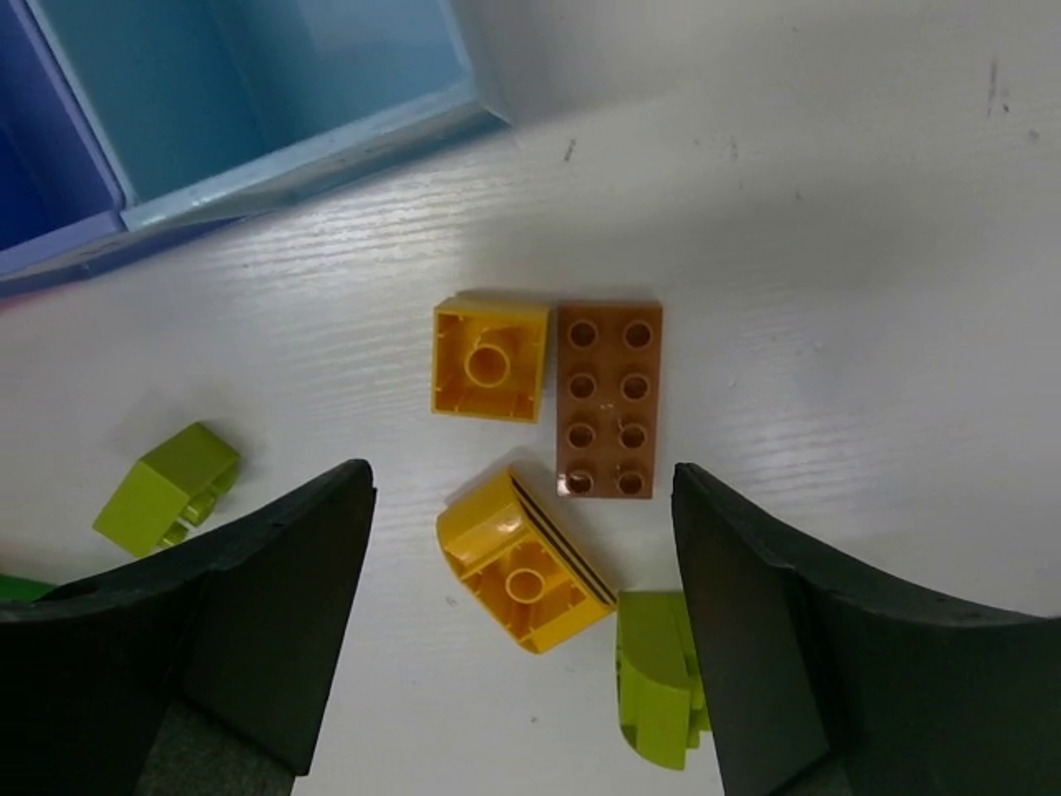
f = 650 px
> in this photo, which way does the orange-brown lego near (609,340) have to slide to end up at the light blue container near (229,108): right or left?
A: right
B: left
B
> Is the yellow lego near (506,551) wider than 0.02 m in width?
A: No
B: Yes
B
> Does the orange-brown lego near (609,340) come in narrower than 0.01 m?
A: Yes
B: No
B
> From the orange-brown lego near (609,340), which vertical direction in the image leads to the light blue container near (229,108)? Select up or down.
A: down
B: up
B
